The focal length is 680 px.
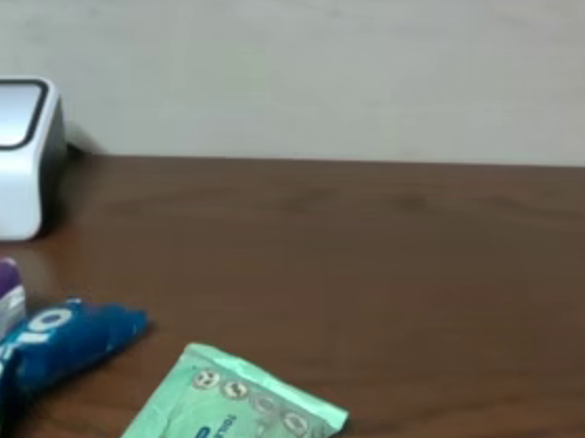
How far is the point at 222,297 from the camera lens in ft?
1.389

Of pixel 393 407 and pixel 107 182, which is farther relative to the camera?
pixel 107 182

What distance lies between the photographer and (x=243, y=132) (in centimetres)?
60.8

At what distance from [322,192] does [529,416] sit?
0.262 meters

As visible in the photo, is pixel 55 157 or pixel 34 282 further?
pixel 55 157

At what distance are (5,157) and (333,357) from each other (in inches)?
10.24

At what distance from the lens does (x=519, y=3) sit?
55.9cm

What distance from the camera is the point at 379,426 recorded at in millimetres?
333

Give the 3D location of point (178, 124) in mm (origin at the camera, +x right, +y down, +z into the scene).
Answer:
(-103, -84, 604)

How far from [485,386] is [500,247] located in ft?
0.505

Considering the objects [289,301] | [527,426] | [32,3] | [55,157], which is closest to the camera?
[527,426]

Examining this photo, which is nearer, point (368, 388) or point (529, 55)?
point (368, 388)

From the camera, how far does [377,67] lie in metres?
0.581

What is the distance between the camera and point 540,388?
363mm

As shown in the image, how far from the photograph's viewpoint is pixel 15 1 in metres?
0.555

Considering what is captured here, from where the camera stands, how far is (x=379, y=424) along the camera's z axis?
0.334 meters

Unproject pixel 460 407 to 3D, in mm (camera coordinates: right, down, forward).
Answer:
(84, 96, 347)

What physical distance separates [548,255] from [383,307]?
137 millimetres

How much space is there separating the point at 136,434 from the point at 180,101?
0.372m

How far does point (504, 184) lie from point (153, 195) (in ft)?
0.951

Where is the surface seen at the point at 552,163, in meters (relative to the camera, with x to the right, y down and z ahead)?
(0.224, -0.047, 0.619)

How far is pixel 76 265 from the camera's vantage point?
1.471 ft

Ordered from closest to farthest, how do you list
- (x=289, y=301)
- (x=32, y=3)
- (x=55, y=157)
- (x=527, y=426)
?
(x=527, y=426) → (x=289, y=301) → (x=55, y=157) → (x=32, y=3)
